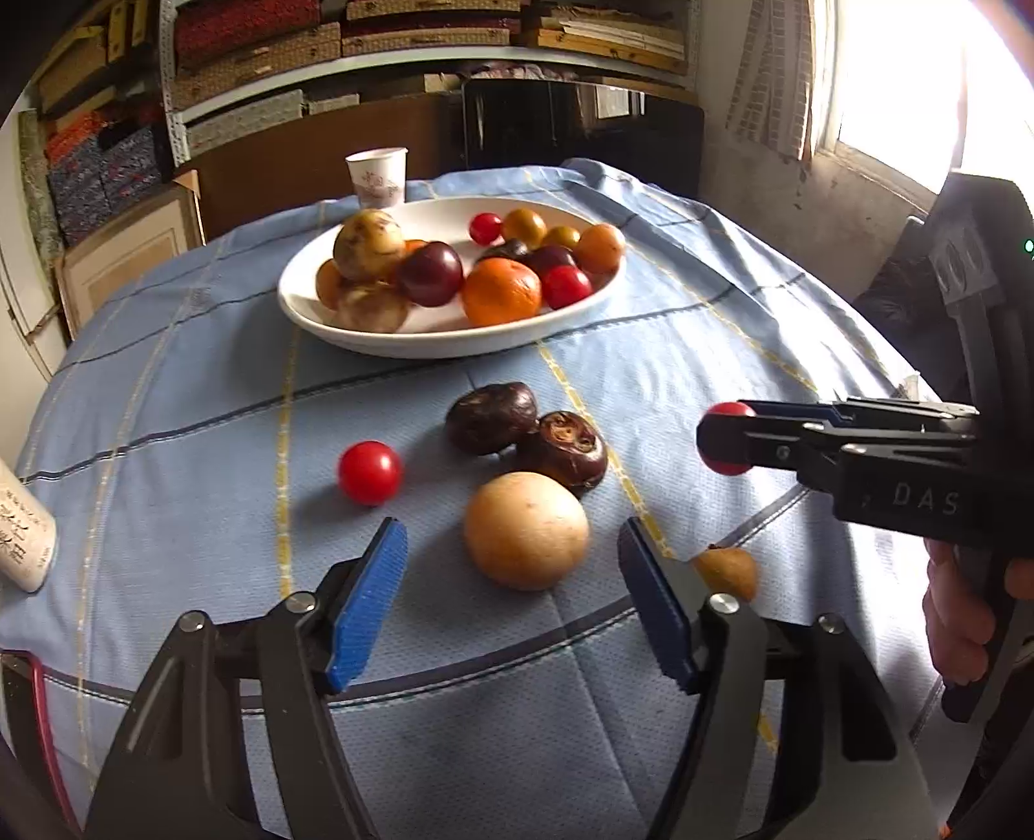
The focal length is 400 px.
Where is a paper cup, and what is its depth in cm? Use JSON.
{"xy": [379, 170], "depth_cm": 36.4}
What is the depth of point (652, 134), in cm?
111.3
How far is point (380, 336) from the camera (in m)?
0.19
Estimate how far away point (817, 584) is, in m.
0.13
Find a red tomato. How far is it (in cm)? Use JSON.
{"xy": [368, 468], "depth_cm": 15.3}
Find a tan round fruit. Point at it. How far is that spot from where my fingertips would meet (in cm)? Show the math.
Where the fingertips would meet: at (510, 530), depth ≈ 13.1 cm
Tan round fruit: at (525, 529), depth ≈ 13.0 cm
Forward = object depth - fingertip depth = 13.0 - 13.1 = -0.1 cm
Right of the fingertips ≈ 0.5 cm
Down from the fingertips ≈ 0.0 cm
Distance = sqrt(forward^2 + right^2 + down^2) = sqrt((-0.1)^2 + 0.5^2 + 0.0^2) = 0.5 cm
